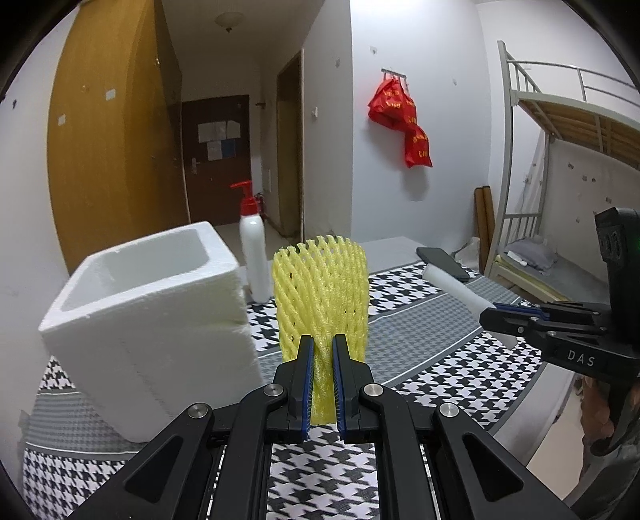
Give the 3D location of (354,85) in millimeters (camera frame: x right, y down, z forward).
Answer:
(183, -1089, 1068)

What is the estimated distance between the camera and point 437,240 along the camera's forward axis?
6.092 feet

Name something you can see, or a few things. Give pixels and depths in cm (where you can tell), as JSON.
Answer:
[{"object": "yellow net sleeve", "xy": [320, 304]}, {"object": "white box", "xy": [153, 320], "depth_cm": 13.6}]

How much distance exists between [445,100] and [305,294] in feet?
6.59

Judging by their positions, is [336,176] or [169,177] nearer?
[336,176]

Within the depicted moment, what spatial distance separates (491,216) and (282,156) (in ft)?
7.46

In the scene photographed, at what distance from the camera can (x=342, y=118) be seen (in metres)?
1.26

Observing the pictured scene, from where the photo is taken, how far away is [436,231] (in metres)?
1.80

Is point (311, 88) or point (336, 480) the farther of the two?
point (311, 88)

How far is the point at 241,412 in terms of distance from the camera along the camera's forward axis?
0.218 feet

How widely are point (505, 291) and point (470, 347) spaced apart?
22.7 centimetres

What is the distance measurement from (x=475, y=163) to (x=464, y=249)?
0.80 meters

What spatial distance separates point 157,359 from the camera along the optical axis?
0.479 feet

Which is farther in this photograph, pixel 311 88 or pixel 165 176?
pixel 165 176

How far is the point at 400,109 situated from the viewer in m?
1.10

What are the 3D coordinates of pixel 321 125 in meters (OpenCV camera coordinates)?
(0.000, -1.077, 1.497)

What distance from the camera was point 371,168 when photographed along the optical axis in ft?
4.43

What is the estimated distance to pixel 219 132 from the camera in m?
2.92
